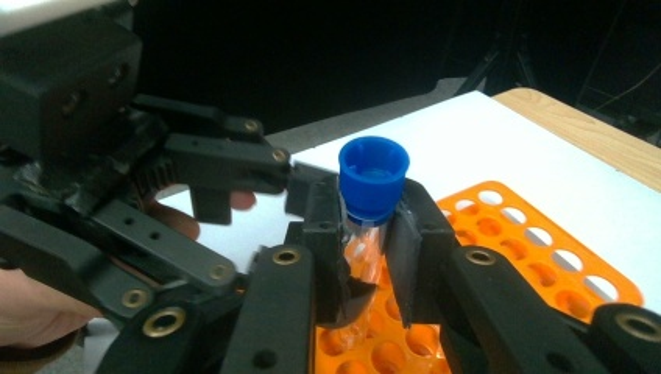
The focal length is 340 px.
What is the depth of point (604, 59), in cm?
115.2
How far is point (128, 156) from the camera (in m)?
0.129
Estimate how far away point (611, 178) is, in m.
0.331
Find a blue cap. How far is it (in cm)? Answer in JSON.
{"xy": [373, 156], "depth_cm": 7.2}
